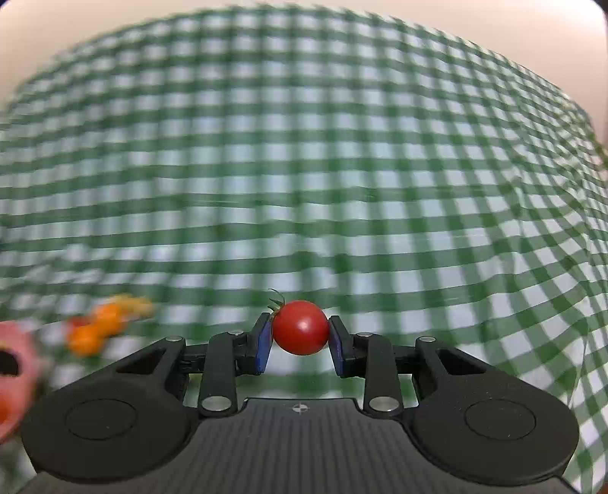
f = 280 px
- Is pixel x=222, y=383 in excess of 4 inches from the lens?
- No
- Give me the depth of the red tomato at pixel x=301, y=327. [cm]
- Maybe 13.0 centimeters.
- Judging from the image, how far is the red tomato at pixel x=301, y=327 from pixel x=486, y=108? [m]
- 0.611 meters or so.
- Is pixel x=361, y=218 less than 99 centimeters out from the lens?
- Yes
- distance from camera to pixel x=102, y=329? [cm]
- About 25.7 centimeters.
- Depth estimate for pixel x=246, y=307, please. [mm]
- It's roughly 322 millimeters from the lens.
